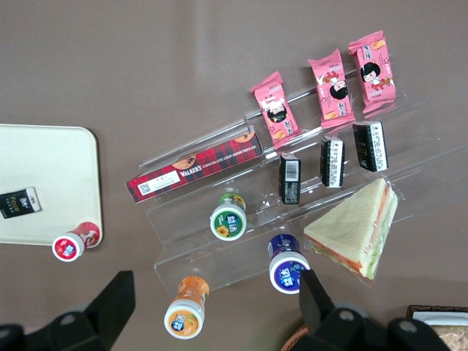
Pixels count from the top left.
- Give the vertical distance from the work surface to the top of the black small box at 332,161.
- 14.3 centimetres
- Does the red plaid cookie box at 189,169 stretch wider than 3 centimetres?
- yes
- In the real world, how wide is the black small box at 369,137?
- 4.3 centimetres
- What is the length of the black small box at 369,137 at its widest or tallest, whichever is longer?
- 7.6 centimetres
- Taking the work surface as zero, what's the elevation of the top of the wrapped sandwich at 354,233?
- 25.9 centimetres
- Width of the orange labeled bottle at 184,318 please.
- 4.9 centimetres
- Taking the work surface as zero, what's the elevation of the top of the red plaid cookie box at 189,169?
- 11.2 centimetres
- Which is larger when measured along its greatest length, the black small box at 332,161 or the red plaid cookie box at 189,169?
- the red plaid cookie box
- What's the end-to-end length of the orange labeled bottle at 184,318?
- 9.5 centimetres
